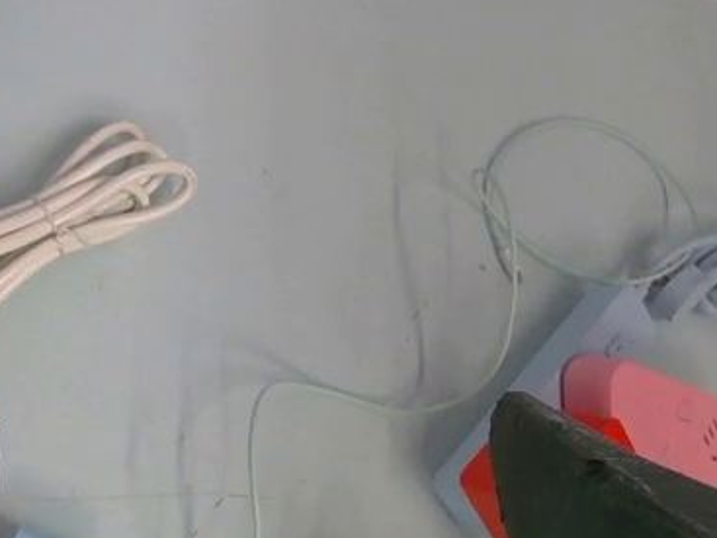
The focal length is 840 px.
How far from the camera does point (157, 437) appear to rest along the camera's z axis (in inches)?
16.19

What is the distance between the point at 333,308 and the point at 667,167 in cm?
27.8

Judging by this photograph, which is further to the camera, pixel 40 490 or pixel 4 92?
pixel 4 92

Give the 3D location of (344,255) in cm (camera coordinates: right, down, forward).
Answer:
(-1.0, -0.7, 48.6)

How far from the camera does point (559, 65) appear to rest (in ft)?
1.97

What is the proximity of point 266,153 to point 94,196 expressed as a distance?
0.384 feet

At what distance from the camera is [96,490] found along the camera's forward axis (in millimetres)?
391

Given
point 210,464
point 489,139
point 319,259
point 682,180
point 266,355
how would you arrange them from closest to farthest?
point 210,464, point 266,355, point 319,259, point 489,139, point 682,180

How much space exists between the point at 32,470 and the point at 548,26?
1.464 ft

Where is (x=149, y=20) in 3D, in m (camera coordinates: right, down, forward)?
(-0.122, -0.143, 0.480)

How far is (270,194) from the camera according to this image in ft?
1.57

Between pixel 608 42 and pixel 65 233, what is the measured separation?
413 mm

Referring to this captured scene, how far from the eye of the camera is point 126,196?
42.8 cm

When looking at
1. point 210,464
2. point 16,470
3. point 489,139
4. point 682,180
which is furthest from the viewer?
point 682,180

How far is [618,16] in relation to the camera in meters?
0.64

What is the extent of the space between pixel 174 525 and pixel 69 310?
120 millimetres

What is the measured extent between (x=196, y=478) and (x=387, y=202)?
0.20m

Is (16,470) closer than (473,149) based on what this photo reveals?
Yes

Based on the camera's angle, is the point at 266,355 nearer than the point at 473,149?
Yes

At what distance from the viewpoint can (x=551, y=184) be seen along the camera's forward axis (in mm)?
565

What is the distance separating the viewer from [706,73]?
2.150 feet

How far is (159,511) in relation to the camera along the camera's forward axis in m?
0.40

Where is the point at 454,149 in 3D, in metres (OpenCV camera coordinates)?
(0.057, -0.074, 0.541)
